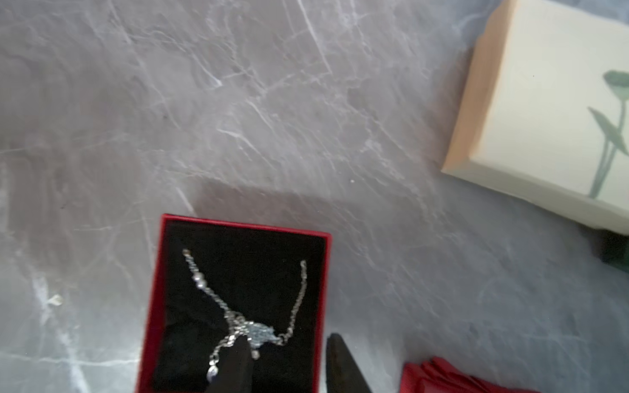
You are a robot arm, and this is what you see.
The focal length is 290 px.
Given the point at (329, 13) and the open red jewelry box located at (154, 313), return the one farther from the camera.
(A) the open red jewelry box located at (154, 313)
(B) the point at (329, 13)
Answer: B
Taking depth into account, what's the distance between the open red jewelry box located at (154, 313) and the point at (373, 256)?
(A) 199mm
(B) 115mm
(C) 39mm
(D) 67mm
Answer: B
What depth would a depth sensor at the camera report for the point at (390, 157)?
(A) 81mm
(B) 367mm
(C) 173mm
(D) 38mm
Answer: C
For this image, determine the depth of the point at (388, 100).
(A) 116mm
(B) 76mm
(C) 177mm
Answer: C
